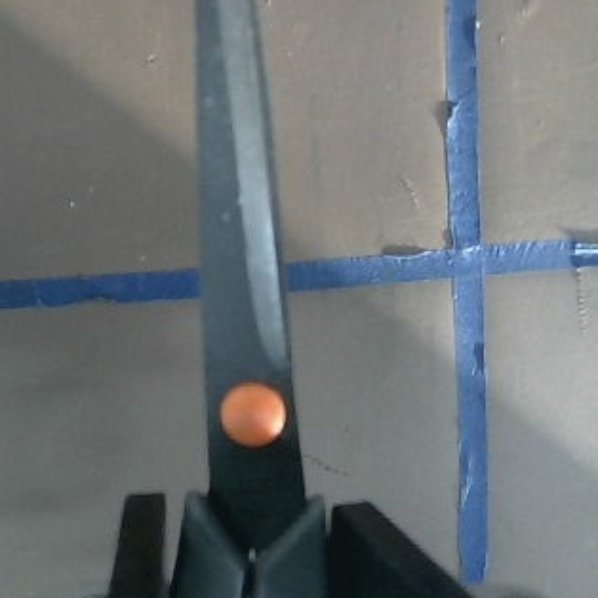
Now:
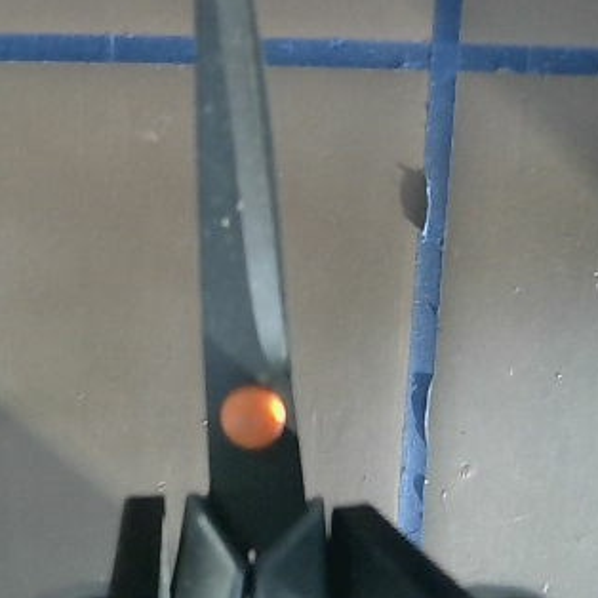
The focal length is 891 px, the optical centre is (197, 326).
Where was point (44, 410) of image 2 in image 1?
[0, 64]
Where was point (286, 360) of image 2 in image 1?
moved
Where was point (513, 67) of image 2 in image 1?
out of view
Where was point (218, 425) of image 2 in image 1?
moved
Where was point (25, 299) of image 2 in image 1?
out of view
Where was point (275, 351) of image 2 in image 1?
moved
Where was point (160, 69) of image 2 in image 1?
out of view
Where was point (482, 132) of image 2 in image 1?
out of view
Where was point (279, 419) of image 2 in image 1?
moved
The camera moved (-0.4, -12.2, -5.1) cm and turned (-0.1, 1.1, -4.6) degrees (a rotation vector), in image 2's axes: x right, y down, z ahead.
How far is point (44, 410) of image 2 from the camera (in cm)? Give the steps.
Match in image 1: (0, 64)
Lens distortion: small
Corrected for the turn = (0, 64) rotated by (0.1, -1.1, 4.6) degrees = (4, 45)
Disparity in y = 45 - 410 = -365 px
Pixels from centre = 45 - 326 = -281 px
Depth = (focal length * move down - pixels from centre * move ahead) / disparity = (891 * (-12.2) - (-281) * (-5.1)) / (-365) = (-10870.2 - 1433.1) / (-365) = -12303.3 / (-365) = 33.7 cm
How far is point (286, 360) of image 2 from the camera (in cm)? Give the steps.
Match in image 1: it moved, so can't triangulate
Estimated depth: about 13.9 cm
